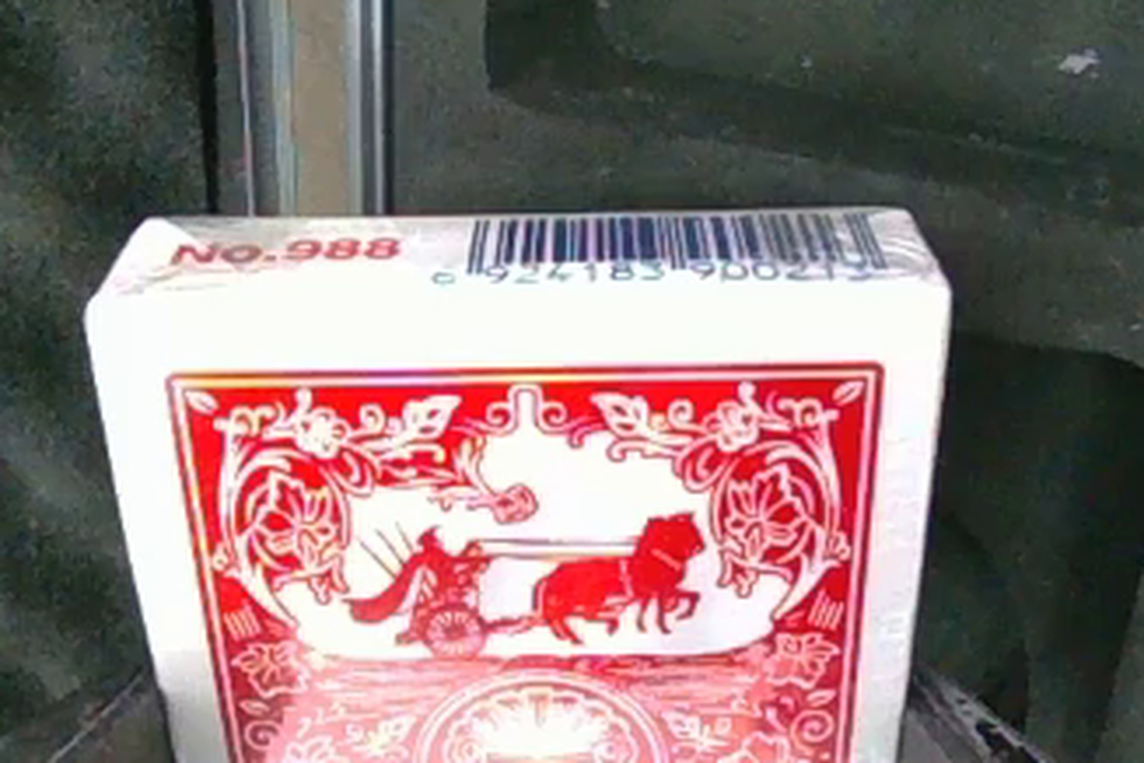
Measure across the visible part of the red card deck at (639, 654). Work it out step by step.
Actual span ≈ 6.2 cm
Endpoints: (157, 662), (909, 650)
Span in the image = √((909 - 157)² + (662 - 650)²) = 752 px
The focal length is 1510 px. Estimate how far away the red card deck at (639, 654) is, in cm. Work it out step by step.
Distance from the camera = focal length · actual span / span in the image = 1510 · 6.2 / 752 = 12.4 cm
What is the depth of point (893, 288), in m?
0.109
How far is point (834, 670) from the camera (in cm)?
12.5
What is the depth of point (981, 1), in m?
0.138
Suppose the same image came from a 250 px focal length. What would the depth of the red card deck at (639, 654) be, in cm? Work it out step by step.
Distance from the camera = focal length · actual span / span in the image = 250 · 6.2 / 752 = 2.1 cm
